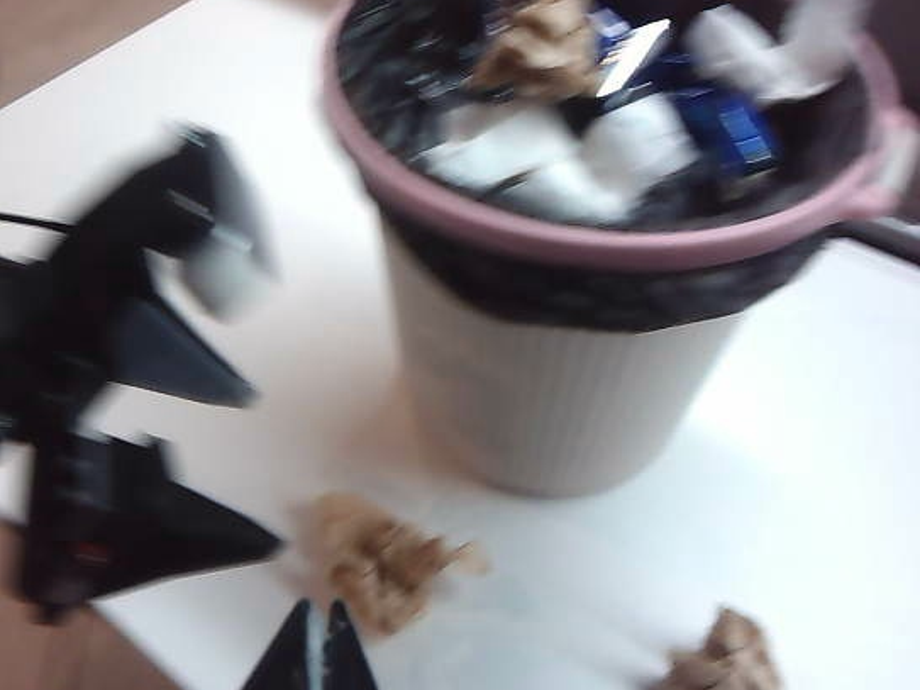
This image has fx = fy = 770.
Q: side-to-side offset of the trash can located at x=559, y=345 from fingertips
Roughly is fine.
A: Right by 8 centimeters
Q: how much further does the gripper need to advance to be level with the trash can located at x=559, y=345
Roughly is fine.
A: Roughly 22 centimeters
